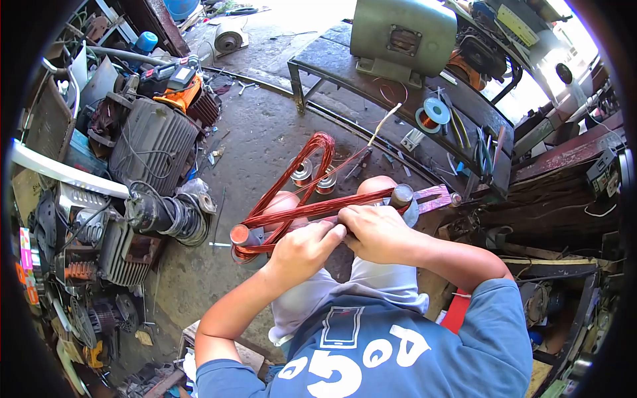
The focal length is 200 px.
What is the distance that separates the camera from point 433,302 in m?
0.842

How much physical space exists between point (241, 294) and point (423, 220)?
864 millimetres

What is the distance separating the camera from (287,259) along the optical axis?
0.968 ft

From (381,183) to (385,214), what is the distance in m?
0.165

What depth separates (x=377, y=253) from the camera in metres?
0.282

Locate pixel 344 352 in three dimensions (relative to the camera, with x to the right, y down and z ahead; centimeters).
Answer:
(3.8, 26.2, 28.2)

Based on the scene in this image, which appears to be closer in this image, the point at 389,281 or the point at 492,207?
the point at 389,281

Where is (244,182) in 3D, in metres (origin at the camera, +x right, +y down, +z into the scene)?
(-0.376, -0.095, 0.934)

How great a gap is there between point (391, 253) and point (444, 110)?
534mm

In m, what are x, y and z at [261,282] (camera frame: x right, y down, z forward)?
(-0.101, 0.133, 0.307)

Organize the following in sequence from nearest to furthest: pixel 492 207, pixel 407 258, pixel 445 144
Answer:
pixel 407 258
pixel 445 144
pixel 492 207

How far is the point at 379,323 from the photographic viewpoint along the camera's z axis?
320mm

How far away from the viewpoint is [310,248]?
0.286 metres

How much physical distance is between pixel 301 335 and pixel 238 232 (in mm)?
257

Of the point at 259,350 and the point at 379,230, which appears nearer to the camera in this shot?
the point at 379,230

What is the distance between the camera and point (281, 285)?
0.987 feet

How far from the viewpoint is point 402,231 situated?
29.0 centimetres

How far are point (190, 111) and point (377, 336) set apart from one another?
1129 mm

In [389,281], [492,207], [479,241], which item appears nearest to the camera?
[389,281]

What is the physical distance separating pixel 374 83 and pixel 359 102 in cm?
41.3

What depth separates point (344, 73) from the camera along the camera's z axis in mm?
623

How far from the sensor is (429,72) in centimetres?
51.7
